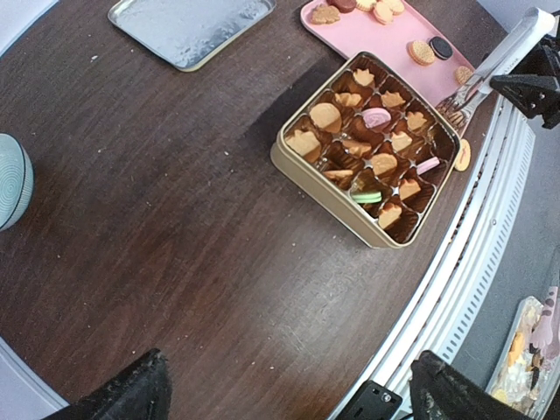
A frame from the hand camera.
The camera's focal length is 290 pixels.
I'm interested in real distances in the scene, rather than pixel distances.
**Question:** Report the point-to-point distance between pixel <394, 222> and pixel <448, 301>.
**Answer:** 159 millimeters

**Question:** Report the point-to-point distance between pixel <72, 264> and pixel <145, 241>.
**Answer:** 97 millimeters

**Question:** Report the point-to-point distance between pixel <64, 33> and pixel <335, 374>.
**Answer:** 600 millimeters

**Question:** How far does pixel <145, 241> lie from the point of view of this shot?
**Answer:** Maybe 291 millimeters.

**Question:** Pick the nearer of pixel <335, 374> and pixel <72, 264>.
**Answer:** Pixel <72, 264>, it seems.

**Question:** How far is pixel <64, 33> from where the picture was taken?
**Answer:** 287 millimeters from the camera.

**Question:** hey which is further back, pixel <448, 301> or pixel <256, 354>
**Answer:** That's pixel <448, 301>.

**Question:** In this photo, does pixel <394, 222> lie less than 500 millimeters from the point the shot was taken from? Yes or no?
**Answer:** Yes

